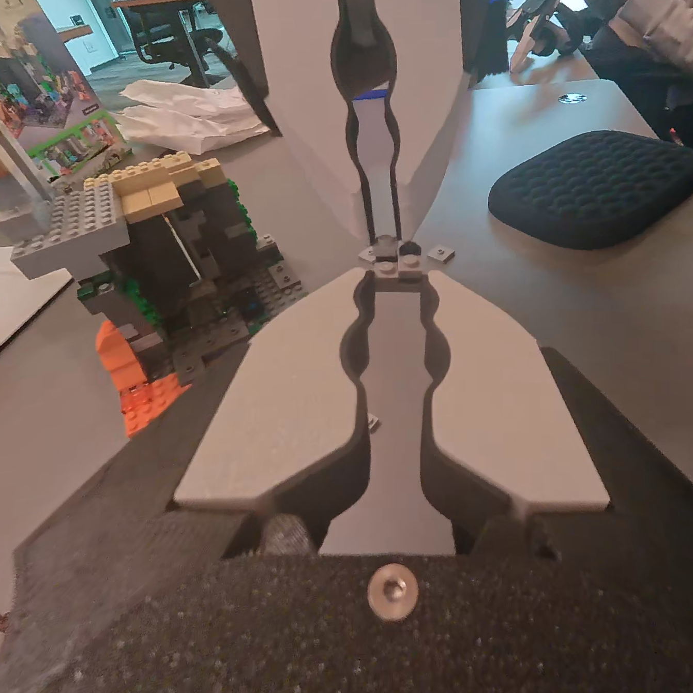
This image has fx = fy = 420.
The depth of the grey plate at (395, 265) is 14 cm.
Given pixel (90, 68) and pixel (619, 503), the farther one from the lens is pixel (90, 68).
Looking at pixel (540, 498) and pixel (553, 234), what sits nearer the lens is pixel (540, 498).
